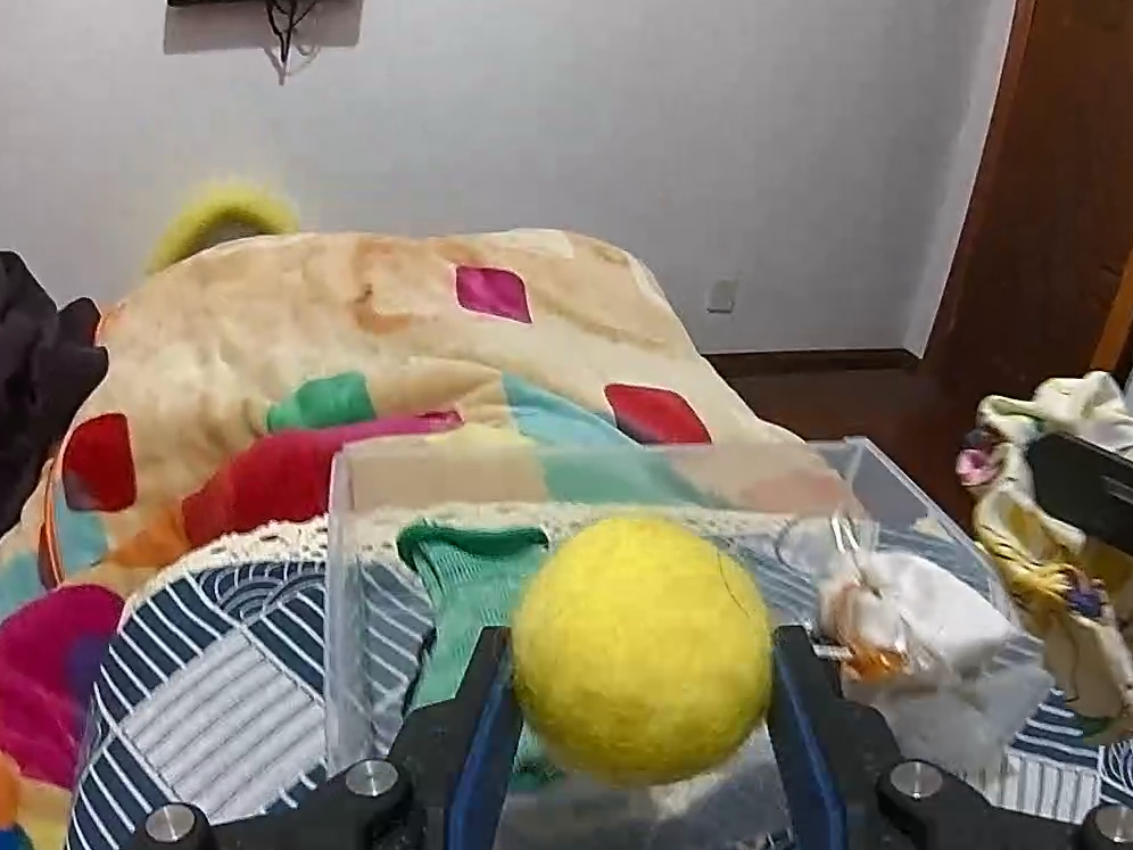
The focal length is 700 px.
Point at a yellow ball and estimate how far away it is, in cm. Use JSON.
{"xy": [643, 630], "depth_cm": 10.5}
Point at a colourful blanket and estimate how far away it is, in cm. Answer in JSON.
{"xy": [320, 343], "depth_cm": 61.5}
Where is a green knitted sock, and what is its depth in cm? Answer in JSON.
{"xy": [472, 575], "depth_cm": 22.2}
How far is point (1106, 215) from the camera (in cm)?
157.5
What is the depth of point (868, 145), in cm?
185.3
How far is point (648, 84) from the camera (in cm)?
148.0
